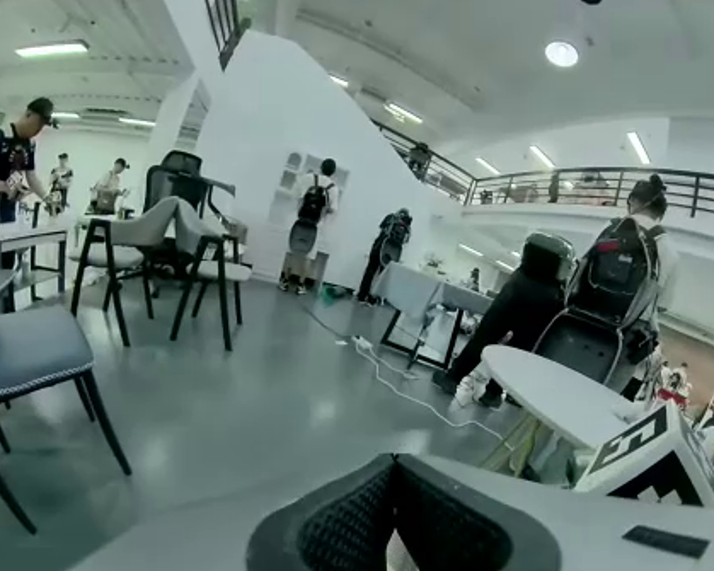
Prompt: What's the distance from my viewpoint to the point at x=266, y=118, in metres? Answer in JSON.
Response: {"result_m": 3.787}

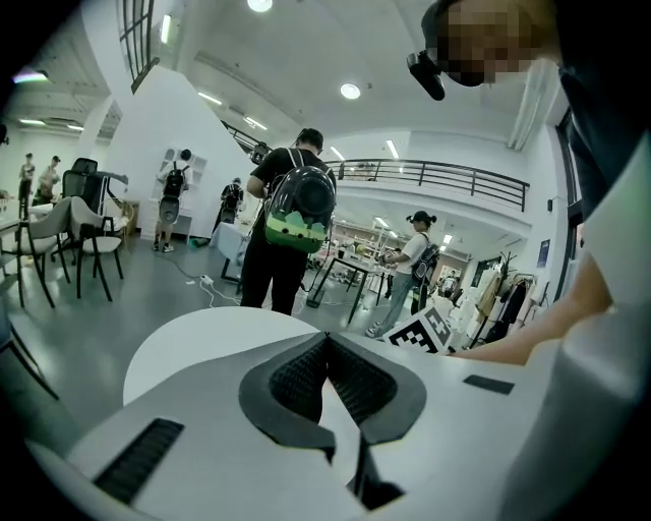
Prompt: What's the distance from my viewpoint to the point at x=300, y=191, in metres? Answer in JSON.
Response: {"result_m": 0.656}

